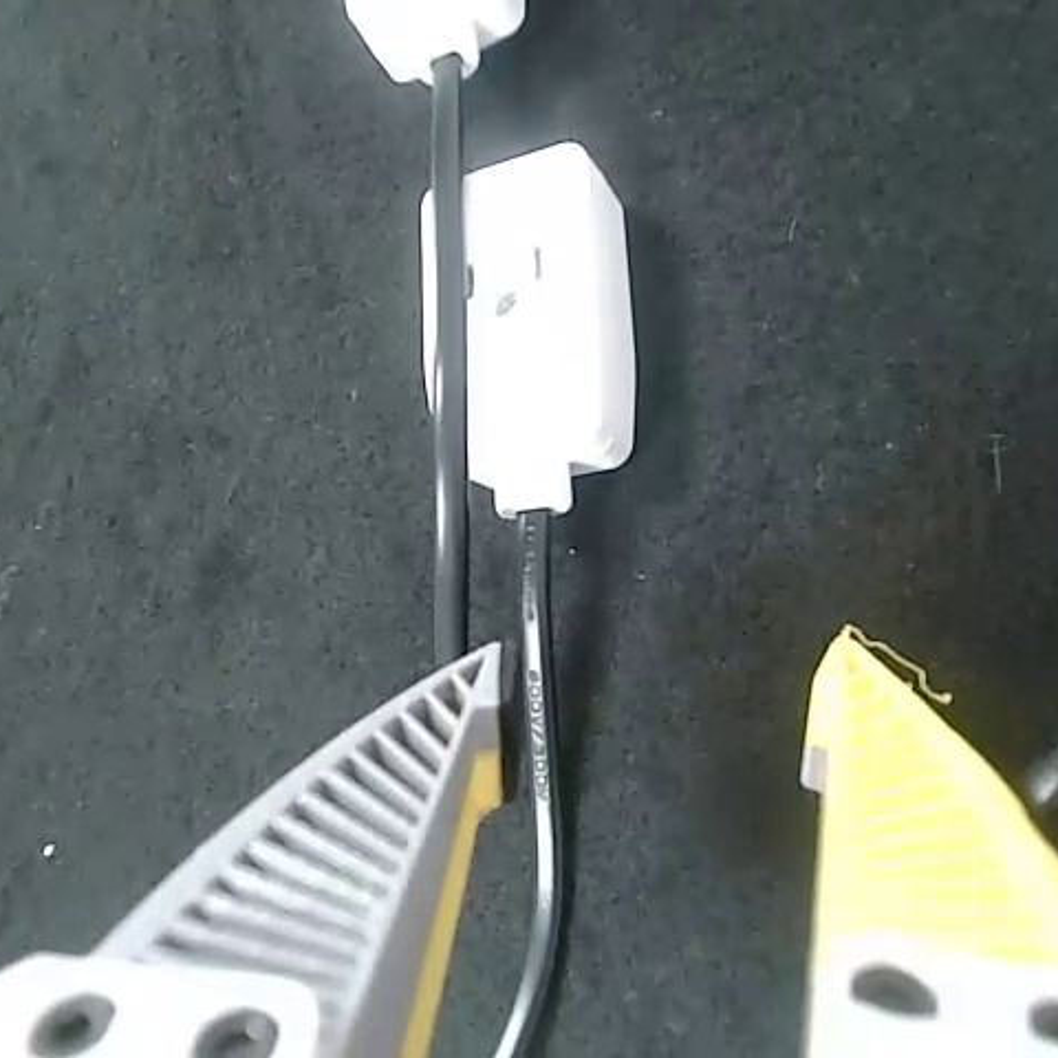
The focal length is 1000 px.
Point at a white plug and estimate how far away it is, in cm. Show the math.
Location: (552, 373)
Opposite edges: (548, 148), (552, 510)
Apparent span = √((552 - 548)² + (510 - 148)²) = 362 px
Real span ≈ 5.6 cm
Depth = focal length · real span / apparent span = 1000 · 5.6 / 362 = 15.5 cm
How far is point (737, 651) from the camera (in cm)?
14.9
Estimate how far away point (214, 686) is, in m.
0.184
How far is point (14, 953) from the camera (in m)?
0.188
